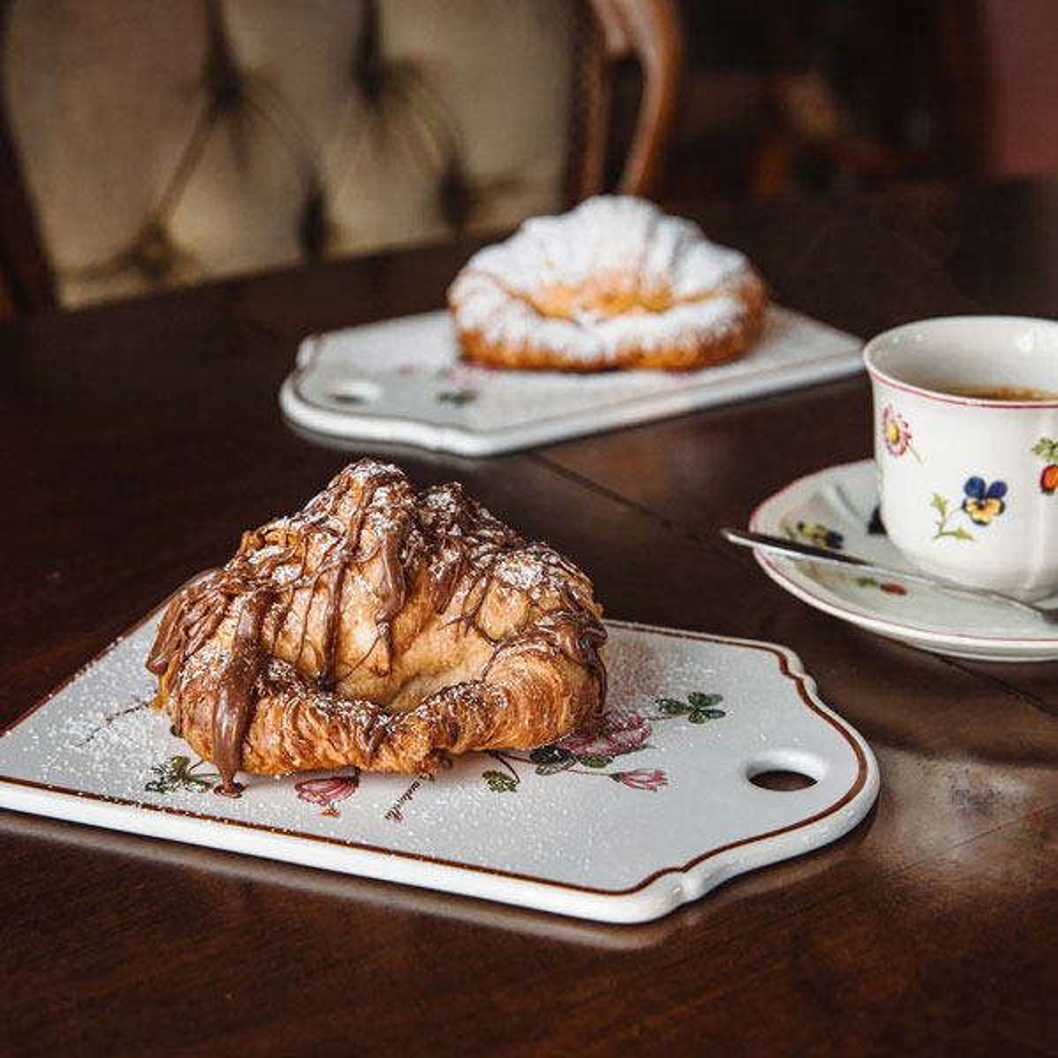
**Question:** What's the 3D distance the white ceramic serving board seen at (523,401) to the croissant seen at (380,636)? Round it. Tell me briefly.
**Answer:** Roughly 29 centimetres in a straight line.

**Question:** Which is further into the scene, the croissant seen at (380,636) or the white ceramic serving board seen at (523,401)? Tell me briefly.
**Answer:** the white ceramic serving board

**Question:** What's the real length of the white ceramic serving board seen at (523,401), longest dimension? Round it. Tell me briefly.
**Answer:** Probably 24 centimetres.

